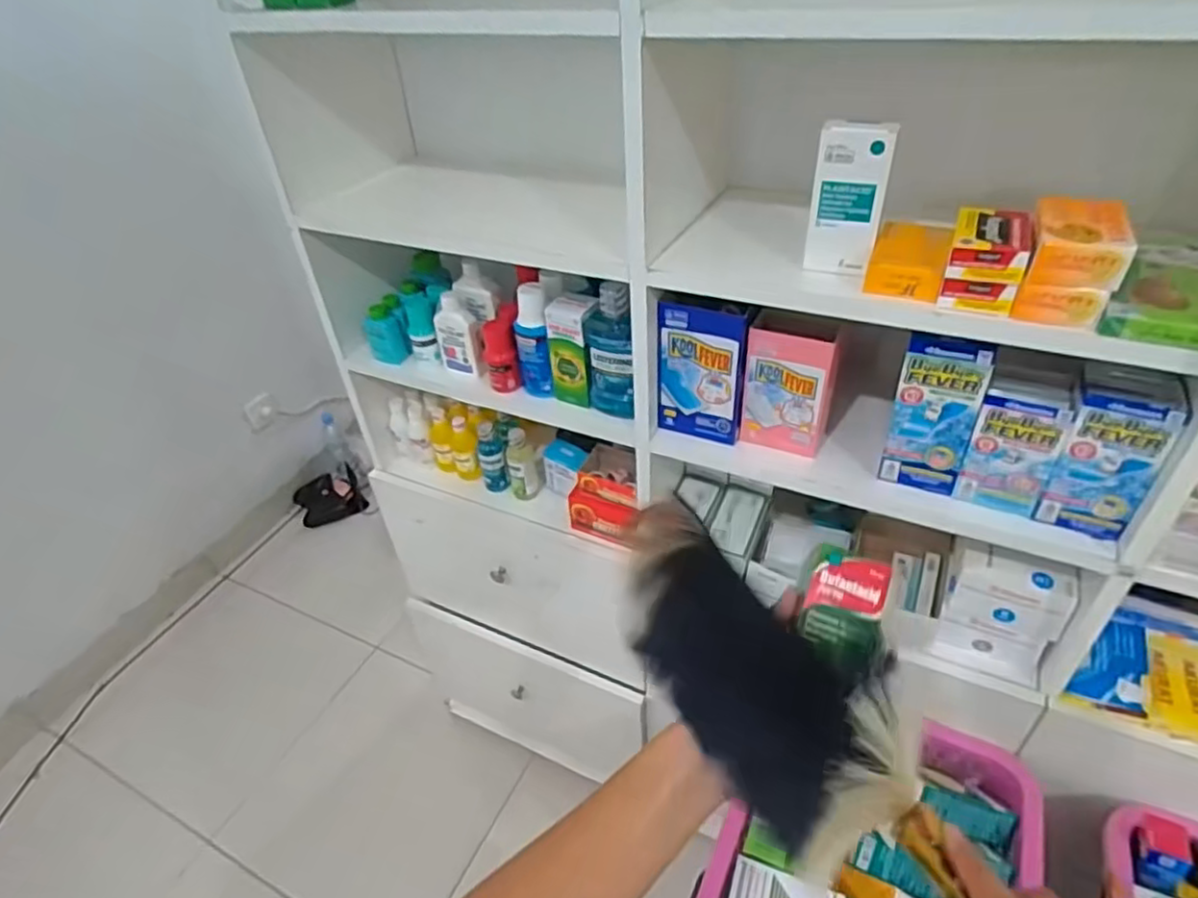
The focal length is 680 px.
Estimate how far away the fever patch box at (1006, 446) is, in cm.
65.7
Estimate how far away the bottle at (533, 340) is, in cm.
84.7
